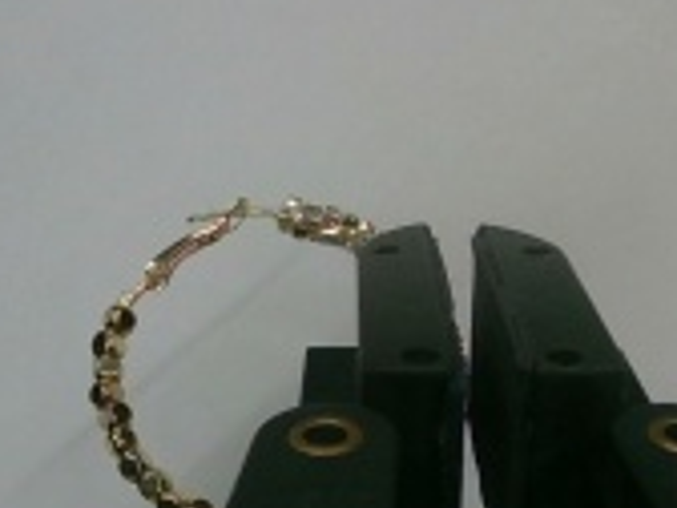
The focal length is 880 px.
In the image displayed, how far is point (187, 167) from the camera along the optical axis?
0.587 feet

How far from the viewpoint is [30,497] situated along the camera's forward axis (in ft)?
0.473

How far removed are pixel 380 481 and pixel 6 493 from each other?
0.327ft

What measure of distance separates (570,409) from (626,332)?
7.3 cm

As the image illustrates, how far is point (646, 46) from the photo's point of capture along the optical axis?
181 millimetres

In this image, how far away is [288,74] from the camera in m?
0.189

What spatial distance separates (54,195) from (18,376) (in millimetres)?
40

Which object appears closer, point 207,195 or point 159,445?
point 159,445

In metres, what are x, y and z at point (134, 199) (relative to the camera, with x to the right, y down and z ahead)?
(-0.040, -0.010, 0.176)

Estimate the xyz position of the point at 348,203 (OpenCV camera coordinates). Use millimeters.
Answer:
(2, -9, 169)

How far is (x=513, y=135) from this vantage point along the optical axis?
6.79 inches

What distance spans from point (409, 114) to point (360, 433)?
11.4cm

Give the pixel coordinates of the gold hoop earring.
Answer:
(143, 389)

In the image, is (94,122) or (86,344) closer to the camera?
(86,344)

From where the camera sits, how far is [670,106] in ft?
0.563

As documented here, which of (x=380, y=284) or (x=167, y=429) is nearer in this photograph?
(x=380, y=284)

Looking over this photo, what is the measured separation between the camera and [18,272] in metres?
0.170

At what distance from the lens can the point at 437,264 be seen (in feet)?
0.332
